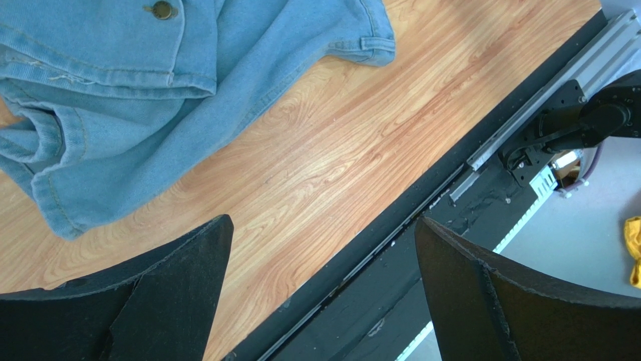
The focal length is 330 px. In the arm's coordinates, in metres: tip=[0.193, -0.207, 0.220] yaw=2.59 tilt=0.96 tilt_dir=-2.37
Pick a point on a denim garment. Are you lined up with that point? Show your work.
Denim garment: at (136, 89)
Spot straight below the gripper: (258, 207)
Gap right in the image ≈ -0.114 m
Gap up in the image ≈ 0.105 m
Image right, in the arm's axes = (cos(yaw), sin(yaw)) = (cos(2.59), sin(2.59)) = (-0.852, 0.524)
Image up, in the arm's axes = (-sin(yaw), cos(yaw)) = (-0.524, -0.852)
Move = gap right · image right + gap up · image up = -0.114 · (-0.852, 0.524) + 0.105 · (-0.524, -0.852) = (0.042, -0.149) m
Target = tip + move = (0.193, -0.207) + (0.042, -0.149) = (0.235, -0.356) m
Length of the move = √(0.042² + (-0.149)²) = 0.155 m
Lined up (within 0.02 m)? 0.155 ≥ 0.02, so no
